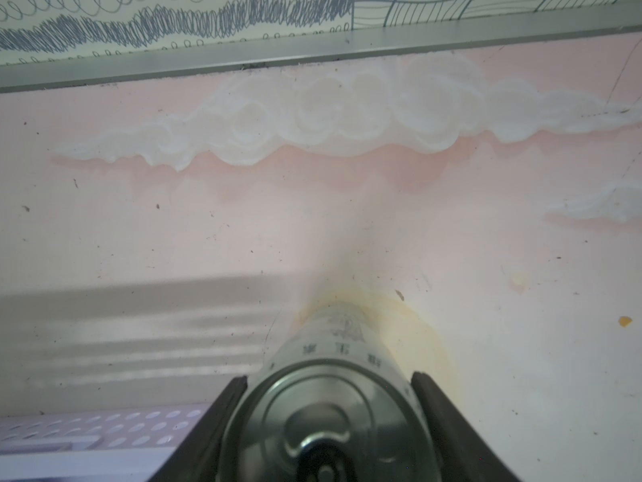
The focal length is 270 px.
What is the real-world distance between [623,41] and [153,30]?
406 millimetres

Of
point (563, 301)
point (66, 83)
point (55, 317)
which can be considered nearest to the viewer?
point (563, 301)

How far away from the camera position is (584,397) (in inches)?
7.63

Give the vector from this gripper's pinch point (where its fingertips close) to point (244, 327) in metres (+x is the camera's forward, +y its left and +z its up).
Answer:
(0.124, 0.064, -0.016)

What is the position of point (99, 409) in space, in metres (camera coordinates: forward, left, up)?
(0.222, 0.177, -0.125)

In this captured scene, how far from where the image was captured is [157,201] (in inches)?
9.29

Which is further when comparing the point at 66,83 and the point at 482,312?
the point at 66,83

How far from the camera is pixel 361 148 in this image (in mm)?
225

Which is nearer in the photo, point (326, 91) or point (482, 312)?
point (482, 312)

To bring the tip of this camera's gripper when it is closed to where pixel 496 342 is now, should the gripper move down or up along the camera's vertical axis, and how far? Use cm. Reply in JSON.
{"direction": "down", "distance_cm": 2.2}

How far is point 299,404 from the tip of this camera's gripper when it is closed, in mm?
26

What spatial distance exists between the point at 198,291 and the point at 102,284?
84 millimetres

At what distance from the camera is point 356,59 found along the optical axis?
23.4 cm

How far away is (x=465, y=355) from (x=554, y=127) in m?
0.19

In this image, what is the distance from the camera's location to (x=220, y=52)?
0.832 feet

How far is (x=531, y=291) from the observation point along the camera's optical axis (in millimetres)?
203

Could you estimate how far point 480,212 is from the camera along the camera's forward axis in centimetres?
21.2

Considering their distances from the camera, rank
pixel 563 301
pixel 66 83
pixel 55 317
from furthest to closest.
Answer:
1. pixel 66 83
2. pixel 55 317
3. pixel 563 301

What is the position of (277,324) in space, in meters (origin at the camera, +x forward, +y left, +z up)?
(0.218, 0.034, -0.062)

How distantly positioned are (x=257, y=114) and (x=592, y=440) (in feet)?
1.14

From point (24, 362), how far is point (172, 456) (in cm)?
28.0

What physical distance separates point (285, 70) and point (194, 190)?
12.6cm

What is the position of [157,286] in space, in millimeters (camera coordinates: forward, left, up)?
(229, 136, -35)

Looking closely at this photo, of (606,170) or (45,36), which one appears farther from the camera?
(45,36)

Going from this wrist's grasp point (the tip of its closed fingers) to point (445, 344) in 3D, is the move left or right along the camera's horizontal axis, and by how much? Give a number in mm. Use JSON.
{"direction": "right", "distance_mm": 93}

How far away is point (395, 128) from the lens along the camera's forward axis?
224 millimetres

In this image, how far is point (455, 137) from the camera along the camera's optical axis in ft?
0.72
